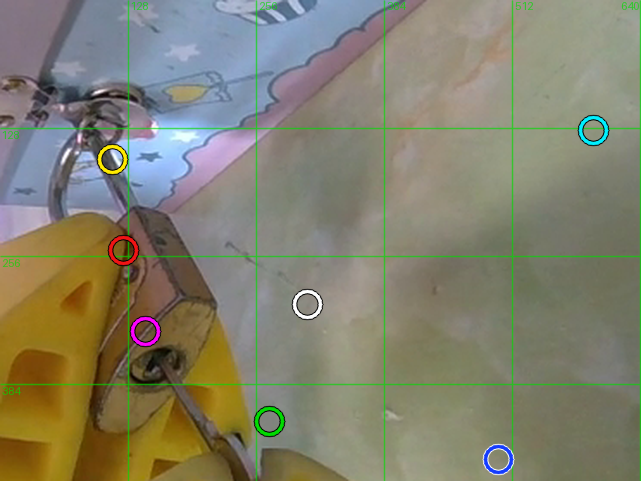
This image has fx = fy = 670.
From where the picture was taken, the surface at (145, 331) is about 3.9 inches away.
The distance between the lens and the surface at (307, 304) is 6.1 inches.
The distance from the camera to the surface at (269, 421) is 6.6 inches.
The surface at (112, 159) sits 5.2 inches from the camera.
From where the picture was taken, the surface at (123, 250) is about 4.3 inches away.
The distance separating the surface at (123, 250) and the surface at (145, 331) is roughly 0.6 inches.
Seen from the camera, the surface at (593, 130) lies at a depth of 3.7 inches.
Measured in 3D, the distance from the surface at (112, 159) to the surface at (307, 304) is 2.1 inches.
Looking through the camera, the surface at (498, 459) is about 4.2 inches away.
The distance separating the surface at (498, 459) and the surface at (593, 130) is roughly 2.0 inches.
